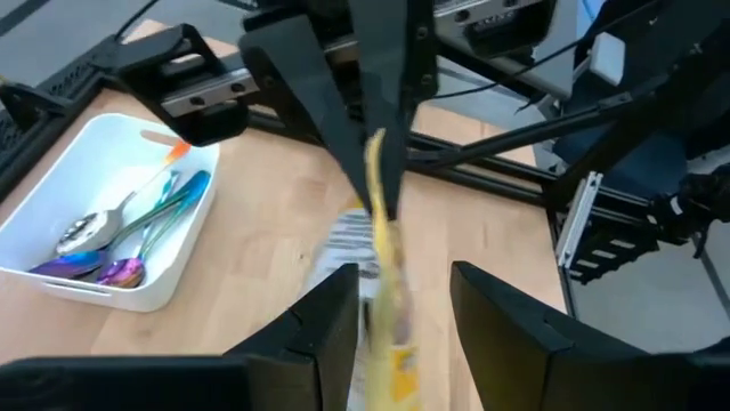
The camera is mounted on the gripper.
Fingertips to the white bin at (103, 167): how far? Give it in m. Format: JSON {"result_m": 0.447}
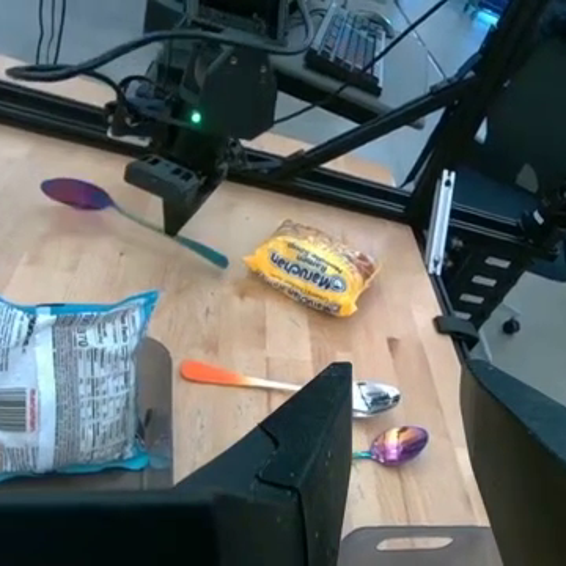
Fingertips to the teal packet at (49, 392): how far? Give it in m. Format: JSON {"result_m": 0.278}
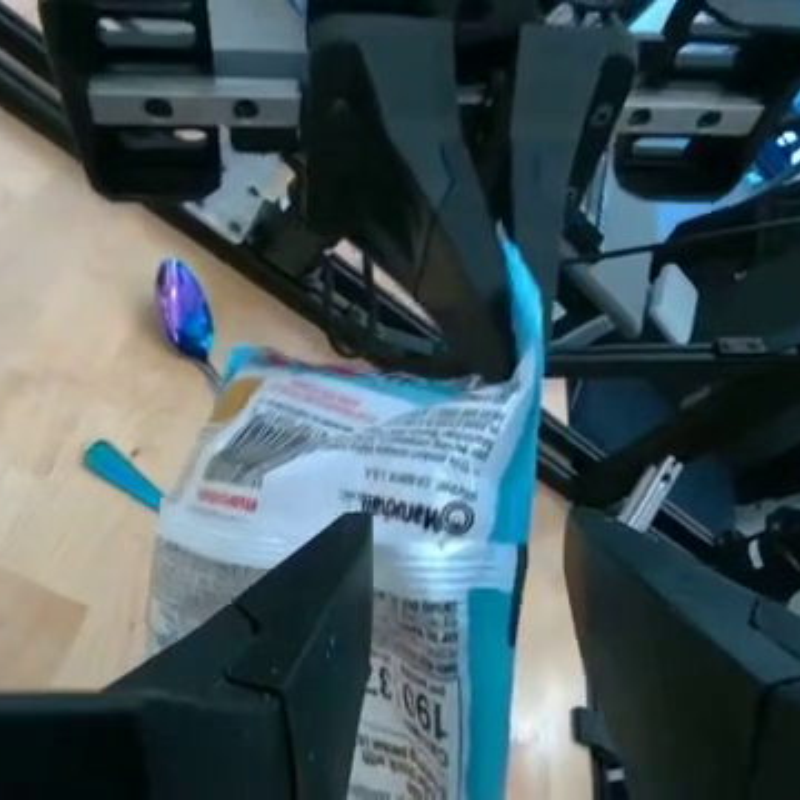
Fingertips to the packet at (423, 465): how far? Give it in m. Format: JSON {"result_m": 0.017}
